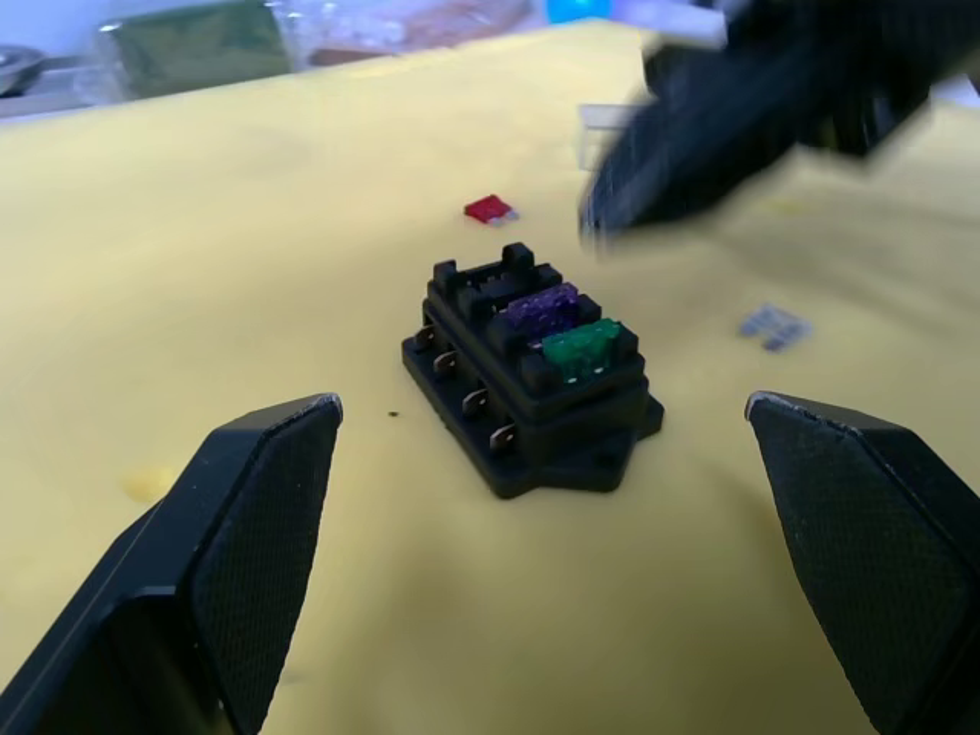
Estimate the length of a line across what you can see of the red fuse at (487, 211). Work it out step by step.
Real span ≈ 1.9 cm
Opposite edges: (468, 217), (508, 205)
Apparent span = sqrt((508 - 468)^2 + (217 - 205)^2) = 42 px
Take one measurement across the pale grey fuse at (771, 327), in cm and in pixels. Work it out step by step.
Real span ≈ 1.8 cm
Opposite edges: (748, 316), (797, 341)
Apparent span = sqrt((797 - 748)^2 + (341 - 316)^2) = 55 px
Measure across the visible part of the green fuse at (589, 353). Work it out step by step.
Real span ≈ 1.2 cm
Opposite edges: (581, 327), (596, 373)
Apparent span = sqrt((596 - 581)^2 + (373 - 327)^2) = 48 px
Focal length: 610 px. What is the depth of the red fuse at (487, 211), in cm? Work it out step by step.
Depth = focal length * real span / apparent span = 610 * 1.9 / 42 = 27.6 cm
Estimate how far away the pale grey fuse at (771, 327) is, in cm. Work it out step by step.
Depth = focal length * real span / apparent span = 610 * 1.8 / 55 = 20.0 cm
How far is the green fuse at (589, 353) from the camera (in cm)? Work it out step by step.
Depth = focal length * real span / apparent span = 610 * 1.2 / 48 = 15.2 cm
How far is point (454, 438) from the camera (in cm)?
17.1
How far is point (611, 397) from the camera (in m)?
0.153
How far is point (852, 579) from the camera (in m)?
0.074
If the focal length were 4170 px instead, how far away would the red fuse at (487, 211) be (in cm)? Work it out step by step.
Depth = focal length * real span / apparent span = 4170 * 1.9 / 42 = 188.6 cm
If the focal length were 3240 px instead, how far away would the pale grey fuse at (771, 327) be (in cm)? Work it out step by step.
Depth = focal length * real span / apparent span = 3240 * 1.8 / 55 = 106.0 cm
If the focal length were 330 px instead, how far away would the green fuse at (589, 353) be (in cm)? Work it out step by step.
Depth = focal length * real span / apparent span = 330 * 1.2 / 48 = 8.2 cm
